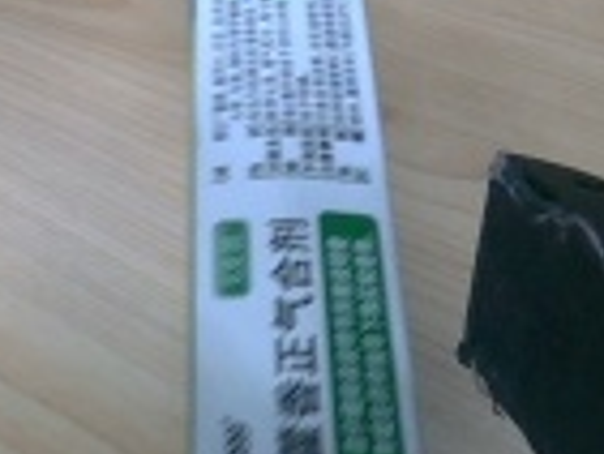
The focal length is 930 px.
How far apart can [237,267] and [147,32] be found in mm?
155

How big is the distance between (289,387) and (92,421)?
102 millimetres

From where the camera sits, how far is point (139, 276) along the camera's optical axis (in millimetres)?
225

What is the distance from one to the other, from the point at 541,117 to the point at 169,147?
3.83 inches

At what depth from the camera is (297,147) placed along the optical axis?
13.6 centimetres

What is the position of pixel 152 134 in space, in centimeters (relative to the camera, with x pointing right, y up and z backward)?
(-4.0, 2.5, -24.6)

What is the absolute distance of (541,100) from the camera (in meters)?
0.262

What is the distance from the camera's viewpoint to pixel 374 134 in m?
0.139

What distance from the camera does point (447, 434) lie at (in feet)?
0.701

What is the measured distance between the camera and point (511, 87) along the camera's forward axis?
0.863ft

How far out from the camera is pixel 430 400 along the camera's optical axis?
0.217m

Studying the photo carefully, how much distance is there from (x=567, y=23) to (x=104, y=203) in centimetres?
13.9

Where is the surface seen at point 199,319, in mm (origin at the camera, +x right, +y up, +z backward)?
(-14, -12, -122)

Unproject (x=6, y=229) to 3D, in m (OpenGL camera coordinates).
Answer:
(-0.075, -0.001, -0.227)

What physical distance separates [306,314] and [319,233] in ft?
0.040

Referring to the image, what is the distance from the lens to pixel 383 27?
0.887 feet

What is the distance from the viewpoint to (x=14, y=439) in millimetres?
202
